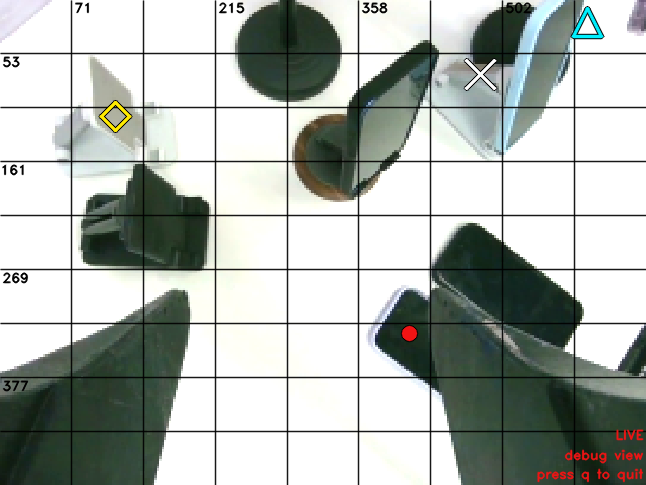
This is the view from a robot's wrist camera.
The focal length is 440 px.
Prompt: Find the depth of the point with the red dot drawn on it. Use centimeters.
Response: about 41.9 centimeters

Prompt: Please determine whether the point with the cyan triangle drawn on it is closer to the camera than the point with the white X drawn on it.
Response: no

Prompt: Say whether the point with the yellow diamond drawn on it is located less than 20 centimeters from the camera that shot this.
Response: no

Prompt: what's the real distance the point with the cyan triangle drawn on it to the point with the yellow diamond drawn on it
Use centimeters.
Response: about 54.2 centimeters

